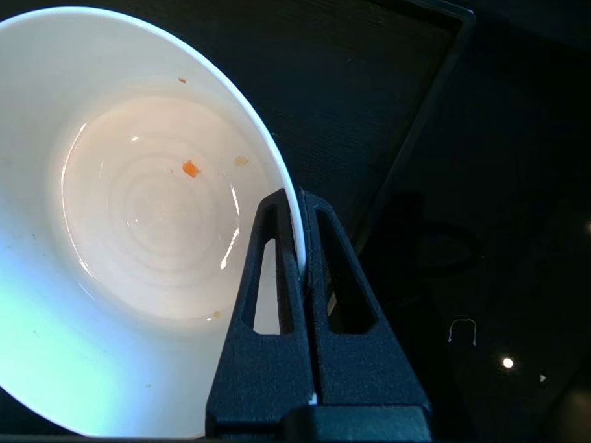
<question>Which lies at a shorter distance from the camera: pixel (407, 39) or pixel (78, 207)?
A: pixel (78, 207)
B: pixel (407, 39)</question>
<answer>A</answer>
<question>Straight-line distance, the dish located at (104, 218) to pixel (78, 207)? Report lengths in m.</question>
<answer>0.011 metres</answer>
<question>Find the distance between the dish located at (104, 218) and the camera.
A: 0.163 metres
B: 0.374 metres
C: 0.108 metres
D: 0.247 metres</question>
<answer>A</answer>
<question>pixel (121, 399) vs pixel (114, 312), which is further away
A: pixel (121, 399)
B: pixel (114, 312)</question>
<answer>B</answer>
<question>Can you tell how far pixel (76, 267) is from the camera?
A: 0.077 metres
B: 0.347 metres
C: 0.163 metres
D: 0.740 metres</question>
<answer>C</answer>
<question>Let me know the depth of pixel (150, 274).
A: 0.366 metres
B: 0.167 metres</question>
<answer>B</answer>
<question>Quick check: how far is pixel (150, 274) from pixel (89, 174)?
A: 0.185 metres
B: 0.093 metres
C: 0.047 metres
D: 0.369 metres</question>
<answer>C</answer>
